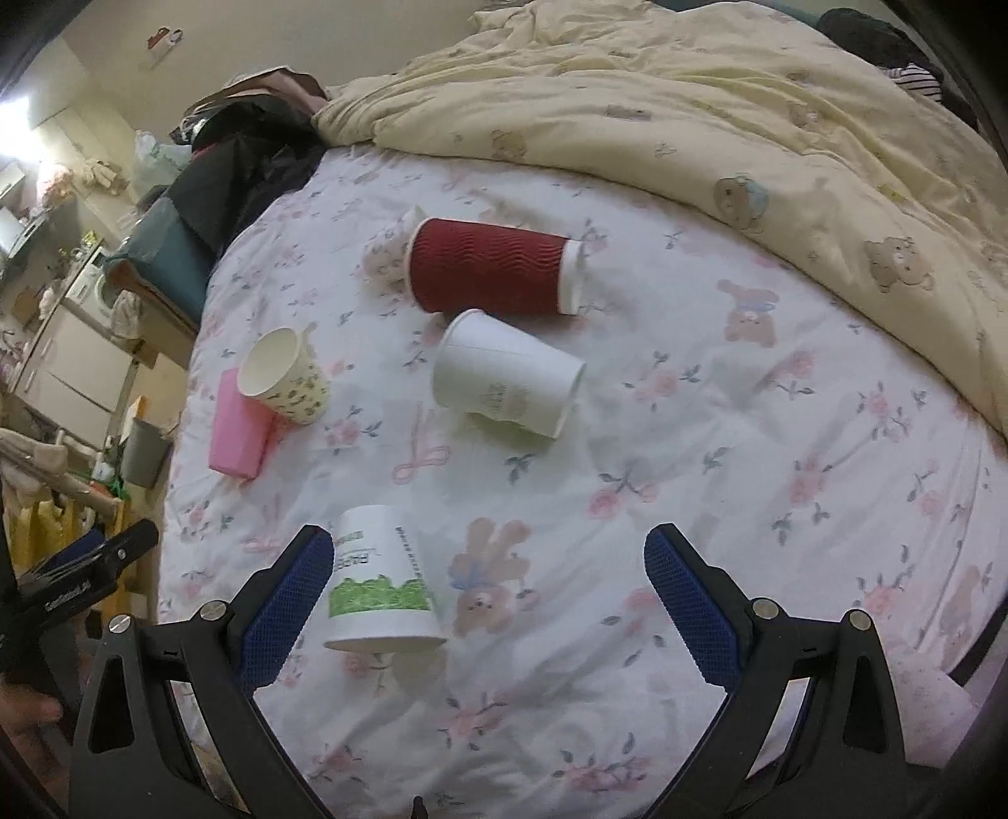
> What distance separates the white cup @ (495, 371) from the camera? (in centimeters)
22.6 cm
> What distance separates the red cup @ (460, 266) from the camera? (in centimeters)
27.6 cm
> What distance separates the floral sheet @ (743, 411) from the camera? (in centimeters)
21.2 cm
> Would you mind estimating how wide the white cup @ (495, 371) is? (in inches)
2.2 in
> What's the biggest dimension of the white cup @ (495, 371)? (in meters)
0.084 m
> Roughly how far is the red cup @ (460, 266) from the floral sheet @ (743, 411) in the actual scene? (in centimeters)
22.5 cm
